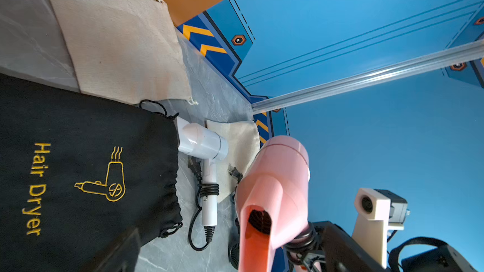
From this vantage point, how far off is the pink hair dryer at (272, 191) (millimetres)? Roughly is fine. Use a full sentence.
The scene depth at the pink hair dryer is 141 mm.
Please check if the fingers are aligned to the pink hair dryer within 50 mm. Answer yes or no.
Yes
